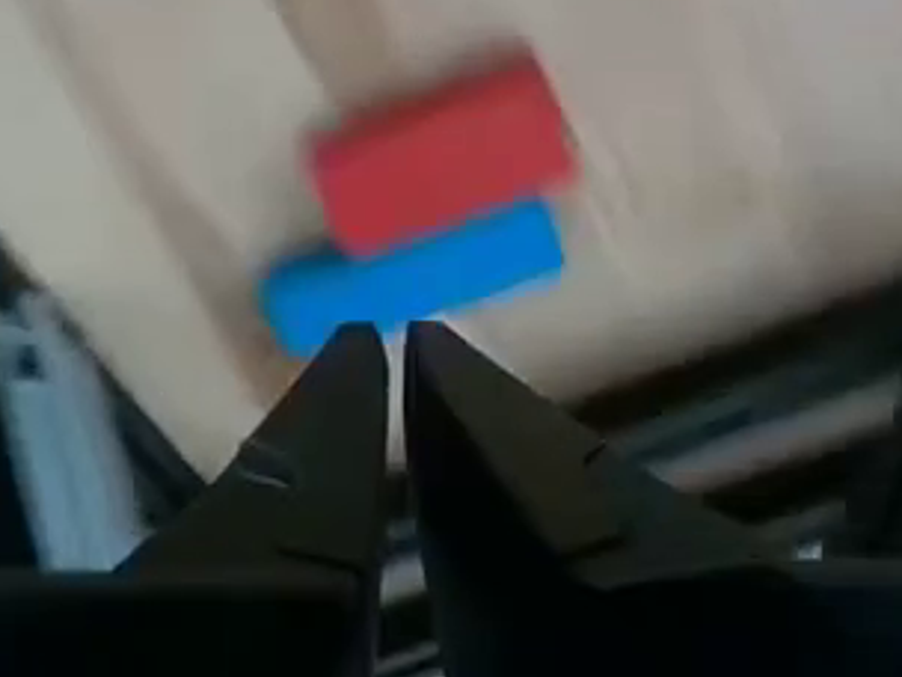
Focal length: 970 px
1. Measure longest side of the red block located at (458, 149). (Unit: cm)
5.8
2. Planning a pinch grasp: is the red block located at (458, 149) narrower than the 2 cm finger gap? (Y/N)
N
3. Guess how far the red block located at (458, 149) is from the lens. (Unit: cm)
22.6
